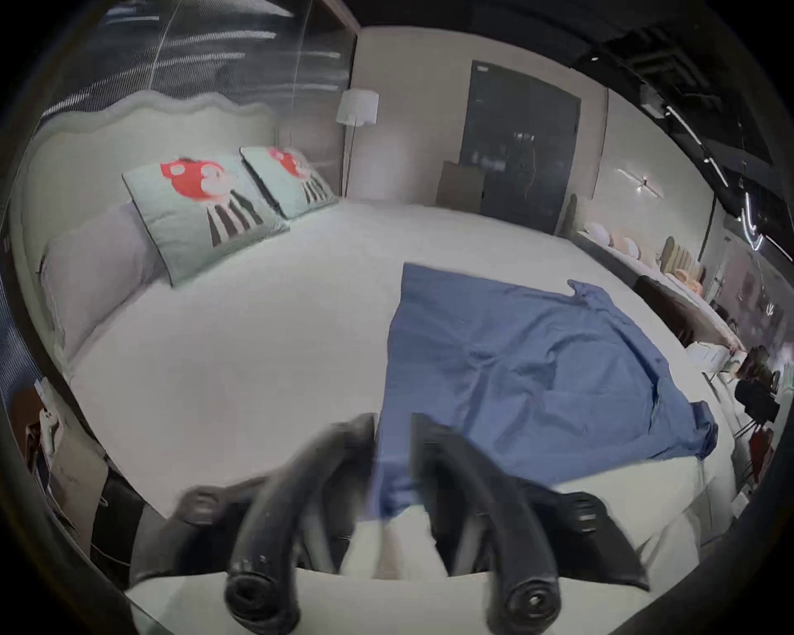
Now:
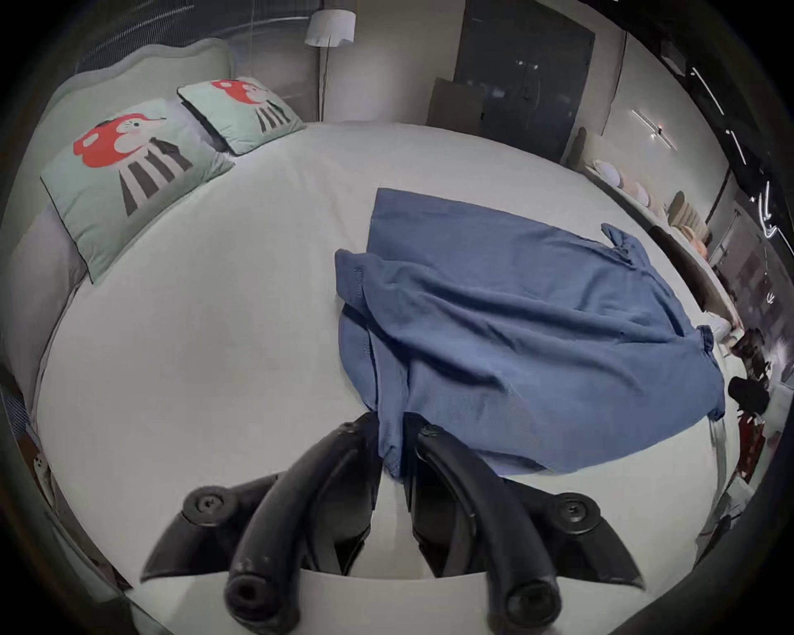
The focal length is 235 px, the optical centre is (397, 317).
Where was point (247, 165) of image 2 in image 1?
[299, 229]
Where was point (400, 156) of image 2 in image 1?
[416, 237]
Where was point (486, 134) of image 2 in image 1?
[488, 209]
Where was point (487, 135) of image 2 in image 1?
[489, 210]
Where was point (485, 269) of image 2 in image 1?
[468, 309]
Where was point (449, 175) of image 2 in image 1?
[450, 253]
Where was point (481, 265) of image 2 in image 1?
[465, 307]
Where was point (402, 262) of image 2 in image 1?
[421, 303]
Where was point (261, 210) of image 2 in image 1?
[327, 266]
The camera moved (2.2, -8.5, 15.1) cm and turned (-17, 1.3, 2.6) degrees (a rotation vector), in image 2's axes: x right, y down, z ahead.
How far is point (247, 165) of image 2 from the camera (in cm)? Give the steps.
Match in image 1: (299, 229)
Lens distortion: too large to triangulate
Estimated depth ≈ 40.6 cm
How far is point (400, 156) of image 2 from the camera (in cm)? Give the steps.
Match in image 1: (416, 237)
Lens distortion: too large to triangulate
Estimated depth ≈ 44.3 cm
